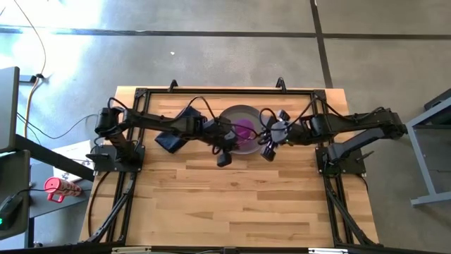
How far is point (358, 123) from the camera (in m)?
0.628
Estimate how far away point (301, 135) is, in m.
0.642
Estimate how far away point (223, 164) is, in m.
0.828
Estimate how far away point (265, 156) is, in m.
0.725
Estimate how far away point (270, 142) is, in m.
0.750
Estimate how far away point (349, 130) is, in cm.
64.6
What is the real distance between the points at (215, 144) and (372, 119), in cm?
49.8
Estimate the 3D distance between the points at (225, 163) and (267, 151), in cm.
17.1
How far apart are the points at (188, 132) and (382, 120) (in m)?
0.575
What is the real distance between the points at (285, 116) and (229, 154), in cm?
24.0
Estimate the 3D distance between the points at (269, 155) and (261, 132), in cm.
11.7
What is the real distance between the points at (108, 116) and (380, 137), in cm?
85.8
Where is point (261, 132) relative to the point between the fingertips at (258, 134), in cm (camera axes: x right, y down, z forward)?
1.0, -0.8, -2.0
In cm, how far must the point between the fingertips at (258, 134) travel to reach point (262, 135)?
3.5
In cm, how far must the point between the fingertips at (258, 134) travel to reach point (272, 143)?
9.4
